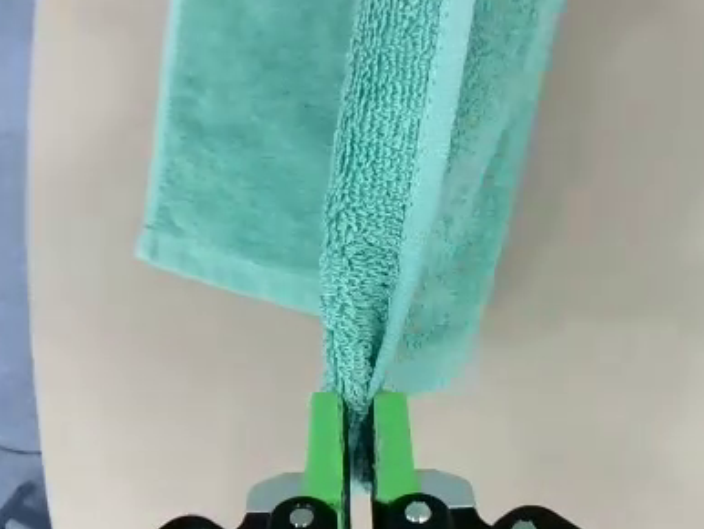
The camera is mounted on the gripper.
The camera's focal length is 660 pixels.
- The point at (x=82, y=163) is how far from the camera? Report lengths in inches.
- 12.7 in.
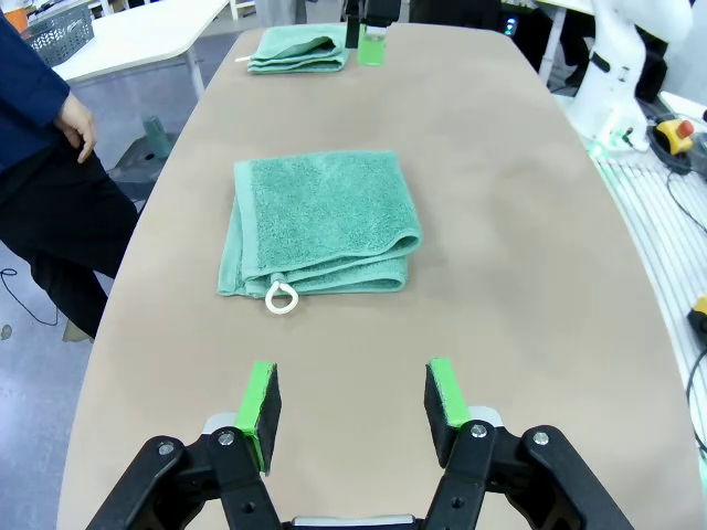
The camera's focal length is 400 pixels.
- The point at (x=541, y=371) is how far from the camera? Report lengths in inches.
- 12.6 in.
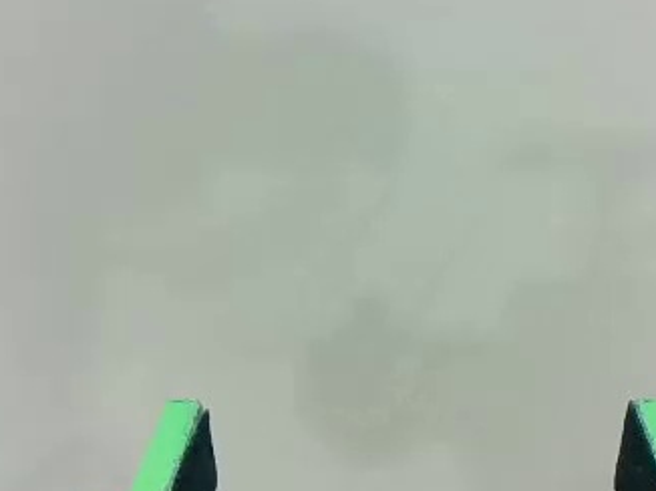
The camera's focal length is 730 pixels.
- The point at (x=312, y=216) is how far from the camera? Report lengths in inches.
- 10.4 in.
